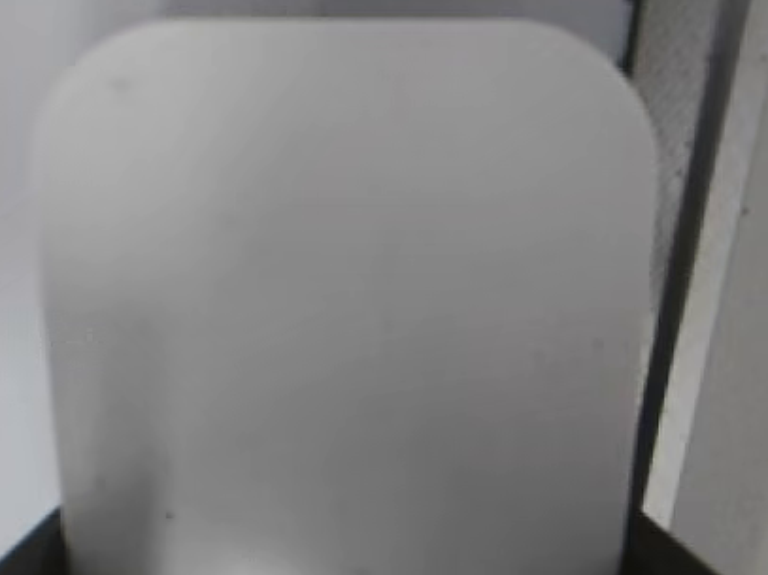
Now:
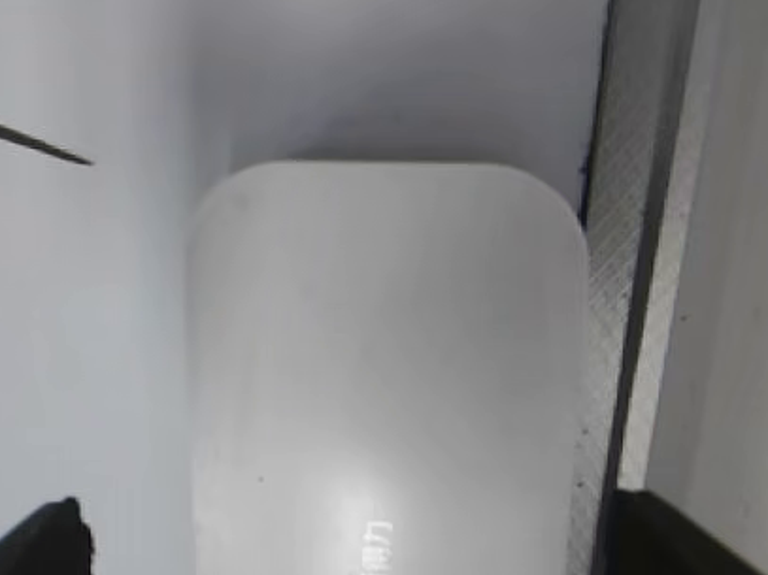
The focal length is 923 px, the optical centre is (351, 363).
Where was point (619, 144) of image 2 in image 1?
out of view
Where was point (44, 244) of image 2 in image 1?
out of view
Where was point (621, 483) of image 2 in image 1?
[665, 419]
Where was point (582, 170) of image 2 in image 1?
out of view
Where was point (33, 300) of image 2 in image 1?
out of view
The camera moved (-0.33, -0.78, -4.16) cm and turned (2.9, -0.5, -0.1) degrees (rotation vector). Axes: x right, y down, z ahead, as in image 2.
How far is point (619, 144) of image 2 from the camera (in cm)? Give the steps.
Same point in image 1: out of view, so can't triangulate
Estimated depth ≈ 16.8 cm
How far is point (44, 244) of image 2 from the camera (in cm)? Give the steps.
Same point in image 1: out of view, so can't triangulate
Estimated depth ≈ 18.5 cm
